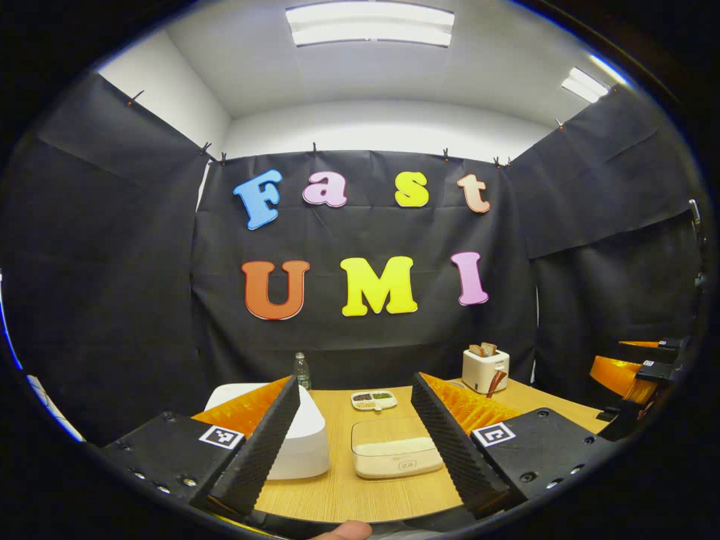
Input: What's the spatial distance between the divided dish located at (374, 400) and the spot at (459, 376), in m? No need to be exact.
Output: 0.49 m
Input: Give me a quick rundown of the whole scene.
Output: An open gripper with orange and black fingers faces a light wooden table enclosed by black curtains. Several items sit on the table, including a large white box-like object, a clear bottle, a small divided dish, a pale container with a clear cover and a white toaster. Colourful letters on the back curtain spell "Fast UMI", and there are lights on the ceiling.
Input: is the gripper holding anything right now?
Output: No, the jaws are open with nothing gripped between them.
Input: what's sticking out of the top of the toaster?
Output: Slices of bread
